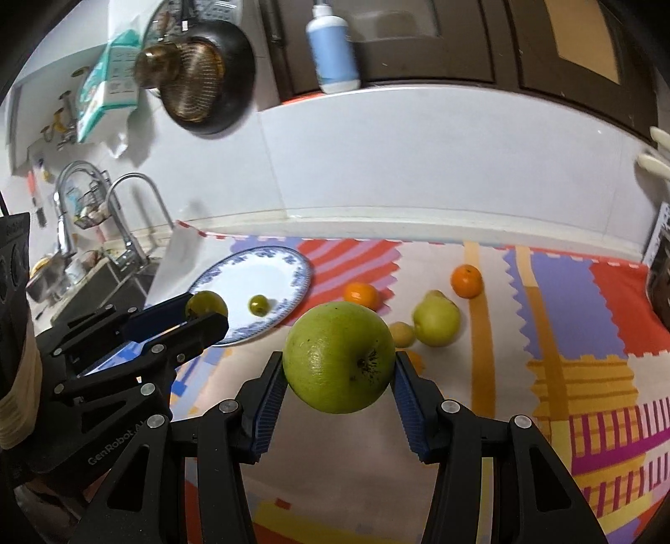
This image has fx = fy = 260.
### Which of the small tan fruit located at column 401, row 331 or the green apple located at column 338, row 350 could the wrist camera touch with a longer straight move?
The small tan fruit

### When rendering a z-buffer whose values increase with distance from the camera, which has the smaller value, the small tan fruit located at column 401, row 331 or the green apple?
The green apple

